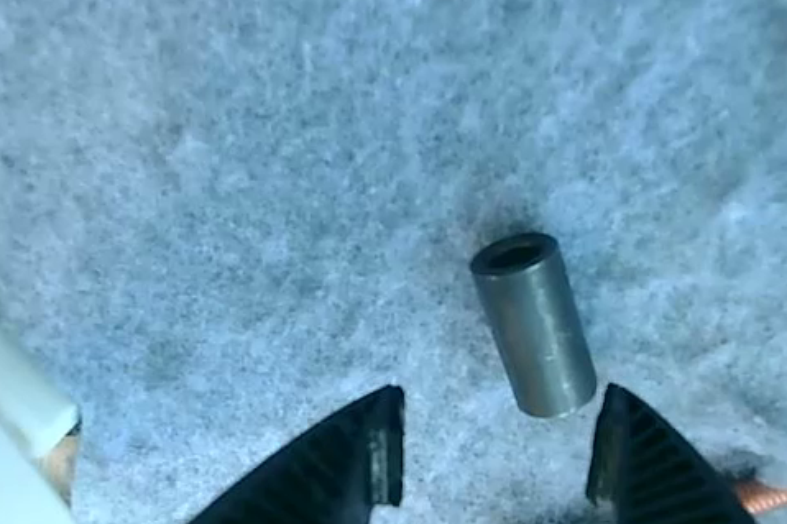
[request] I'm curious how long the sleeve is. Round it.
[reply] 4 cm
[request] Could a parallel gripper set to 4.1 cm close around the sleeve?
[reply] yes
